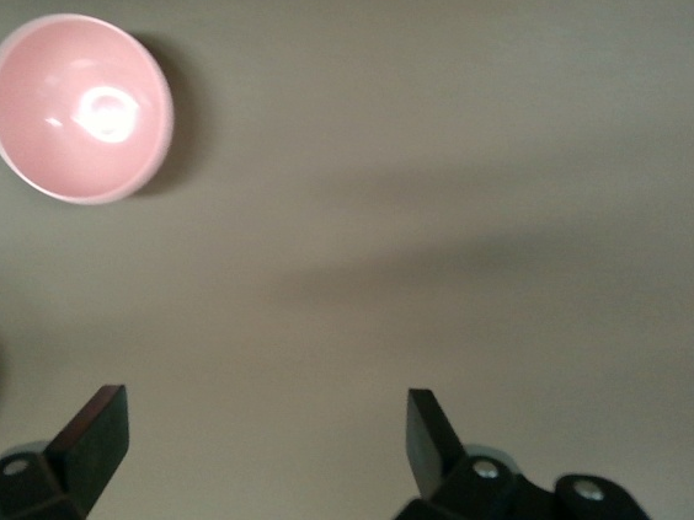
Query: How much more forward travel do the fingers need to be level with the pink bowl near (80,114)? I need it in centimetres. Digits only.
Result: 24.3
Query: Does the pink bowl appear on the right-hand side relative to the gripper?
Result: No
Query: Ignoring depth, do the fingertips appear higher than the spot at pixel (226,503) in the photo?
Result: Yes
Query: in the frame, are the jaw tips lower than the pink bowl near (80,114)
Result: Yes
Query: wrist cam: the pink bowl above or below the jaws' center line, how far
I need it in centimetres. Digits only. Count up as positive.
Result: 12.5
